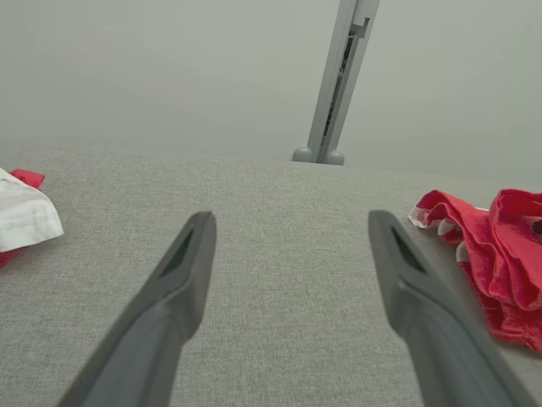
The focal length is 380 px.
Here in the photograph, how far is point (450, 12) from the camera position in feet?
2.20

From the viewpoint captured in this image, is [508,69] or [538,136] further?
[538,136]

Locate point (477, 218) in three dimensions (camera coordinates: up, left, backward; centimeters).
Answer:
(-1.1, -15.2, -27.2)

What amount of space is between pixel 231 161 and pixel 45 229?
215 mm

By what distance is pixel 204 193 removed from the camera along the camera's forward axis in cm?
34.3

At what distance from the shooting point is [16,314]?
0.21 metres

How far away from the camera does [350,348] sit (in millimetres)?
222

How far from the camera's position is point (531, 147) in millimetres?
852

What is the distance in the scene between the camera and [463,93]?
0.76 meters

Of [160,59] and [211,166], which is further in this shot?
[160,59]

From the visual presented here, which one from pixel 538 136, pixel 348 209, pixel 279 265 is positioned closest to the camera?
pixel 279 265

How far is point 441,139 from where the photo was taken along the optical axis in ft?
2.67

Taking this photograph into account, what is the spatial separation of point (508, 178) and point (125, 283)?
36.27 inches

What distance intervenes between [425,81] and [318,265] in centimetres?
60.9

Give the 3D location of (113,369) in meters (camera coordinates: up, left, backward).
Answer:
(-0.027, 0.025, -0.064)

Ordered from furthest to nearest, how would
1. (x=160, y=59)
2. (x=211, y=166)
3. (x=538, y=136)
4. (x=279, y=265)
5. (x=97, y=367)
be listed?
(x=538, y=136) → (x=160, y=59) → (x=211, y=166) → (x=279, y=265) → (x=97, y=367)

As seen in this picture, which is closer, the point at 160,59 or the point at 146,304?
the point at 146,304

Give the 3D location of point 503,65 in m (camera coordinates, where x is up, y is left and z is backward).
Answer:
(0.282, -0.473, -0.735)

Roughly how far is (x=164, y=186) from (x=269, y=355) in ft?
0.63

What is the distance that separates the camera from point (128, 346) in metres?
0.07

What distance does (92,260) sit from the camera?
0.826 feet

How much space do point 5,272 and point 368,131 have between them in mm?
686

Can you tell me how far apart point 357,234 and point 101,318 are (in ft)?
0.65
